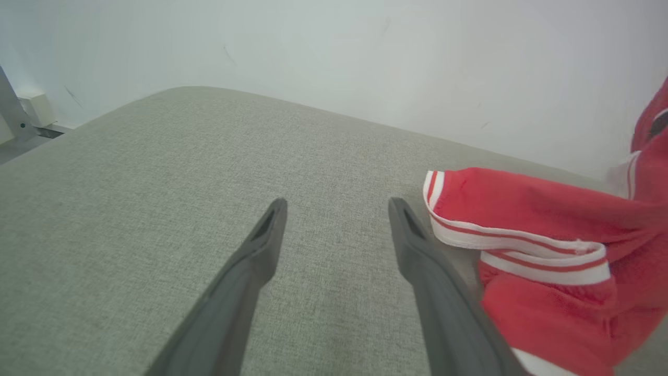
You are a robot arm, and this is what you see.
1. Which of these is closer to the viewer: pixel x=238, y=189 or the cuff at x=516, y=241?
The cuff at x=516, y=241
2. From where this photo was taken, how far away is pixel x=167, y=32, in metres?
Roughly 0.524 m
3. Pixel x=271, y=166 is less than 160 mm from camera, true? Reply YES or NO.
NO
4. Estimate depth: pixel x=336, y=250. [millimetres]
Roughly 188 mm
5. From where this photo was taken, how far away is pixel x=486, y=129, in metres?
Roughly 0.562 m
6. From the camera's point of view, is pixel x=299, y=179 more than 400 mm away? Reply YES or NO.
NO
